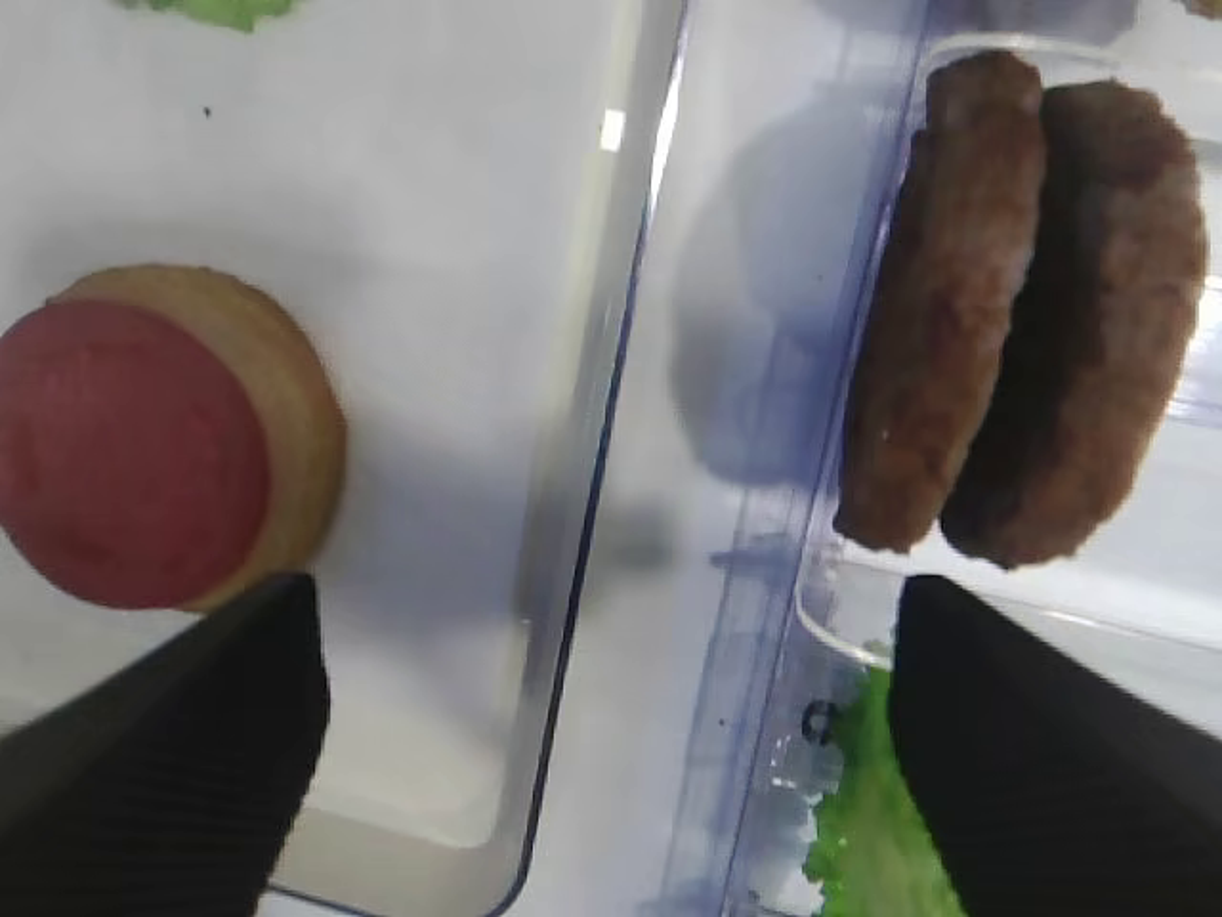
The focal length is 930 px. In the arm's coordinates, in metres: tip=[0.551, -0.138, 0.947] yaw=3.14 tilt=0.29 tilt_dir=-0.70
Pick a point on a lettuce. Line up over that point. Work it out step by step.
Lettuce: at (875, 860)
Spot straight below the gripper: (721, 430)
Gap right in the picture ≈ 0.042 m
Gap up in the picture ≈ -0.087 m
Picture right, in the arm's axes = (cos(yaw), sin(yaw)) = (cos(3.14), sin(3.14)) = (-1.000, 0.002)
Picture up, in the arm's axes = (-sin(yaw), cos(yaw)) = (-0.002, -1.000)
Move = gap right × picture right + gap up × picture up = 0.042 × (-1.000, 0.002) + (-0.087) × (-0.002, -1.000) = (-0.042, 0.087) m
New position = tip + move = (0.551, -0.138) + (-0.042, 0.087) = (0.509, -0.051) m
Length of the move = √((-0.042)² + 0.087²) = 0.097 m
Lined up to begin with (within 0.02 m)? 0.097 ≥ 0.02, so no
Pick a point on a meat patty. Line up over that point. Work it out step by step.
Meat patty: at (957, 256)
Spot straight below the gripper: (721, 430)
Gap right in the picture ≈ 0.044 m
Gap up in the picture ≈ 0.047 m
Picture right, in the arm's axes = (cos(yaw), sin(yaw)) = (cos(3.14), sin(3.14)) = (-1.000, 0.002)
Picture up, in the arm's axes = (-sin(yaw), cos(yaw)) = (-0.002, -1.000)
Move = gap right × picture right + gap up × picture up = 0.044 × (-1.000, 0.002) + 0.047 × (-0.002, -1.000) = (-0.044, -0.047) m
New position = tip + move = (0.551, -0.138) + (-0.044, -0.047) = (0.507, -0.185) m
Length of the move = √((-0.044)² + (-0.047)²) = 0.064 m
Lined up to begin with (within 0.02 m)? 0.064 ≥ 0.02, so no
